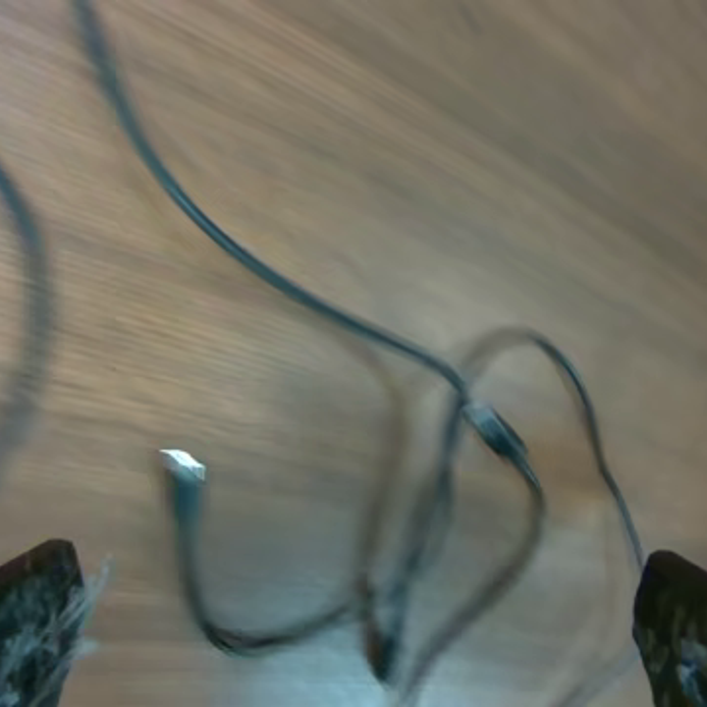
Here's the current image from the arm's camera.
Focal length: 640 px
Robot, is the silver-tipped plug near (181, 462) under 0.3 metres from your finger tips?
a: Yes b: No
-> a
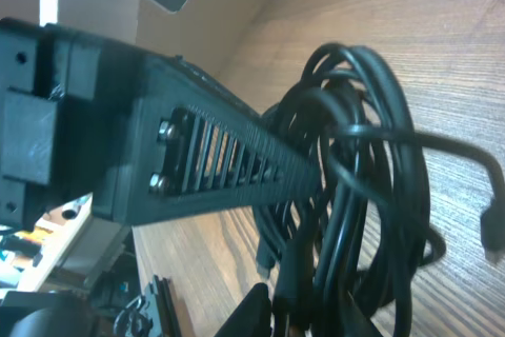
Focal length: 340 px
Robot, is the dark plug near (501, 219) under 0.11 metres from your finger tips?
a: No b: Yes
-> a
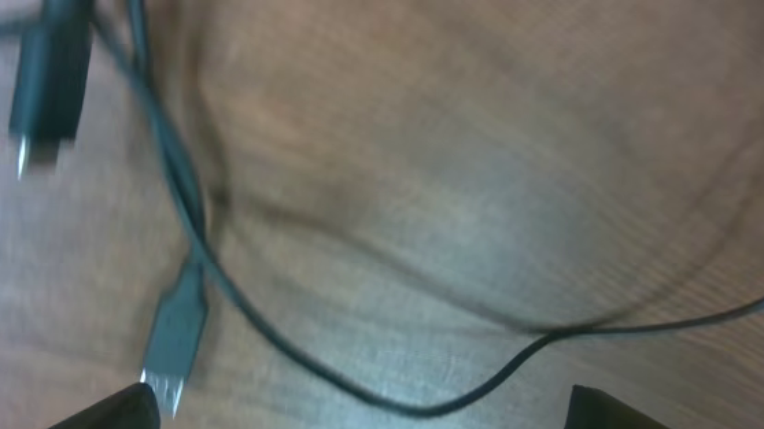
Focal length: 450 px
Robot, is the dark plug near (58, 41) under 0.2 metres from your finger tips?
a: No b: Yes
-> b
